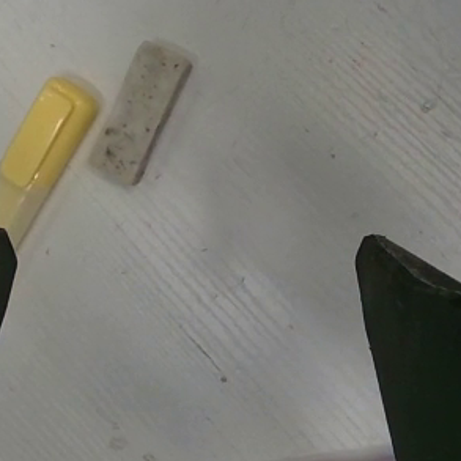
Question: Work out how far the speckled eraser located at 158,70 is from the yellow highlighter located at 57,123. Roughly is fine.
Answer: 2 inches

